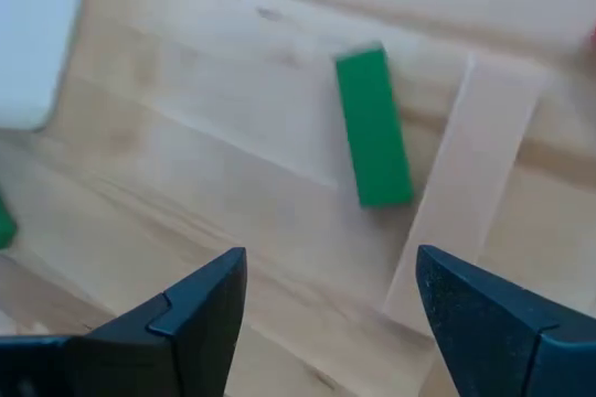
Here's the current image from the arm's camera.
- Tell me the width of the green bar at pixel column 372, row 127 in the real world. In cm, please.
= 2.4
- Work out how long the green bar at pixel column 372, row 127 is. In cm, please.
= 7.5
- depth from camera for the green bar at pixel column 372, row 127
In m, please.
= 0.169
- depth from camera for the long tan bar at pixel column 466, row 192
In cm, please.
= 15.4
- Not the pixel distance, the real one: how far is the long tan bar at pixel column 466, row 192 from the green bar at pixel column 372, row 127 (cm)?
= 5.1
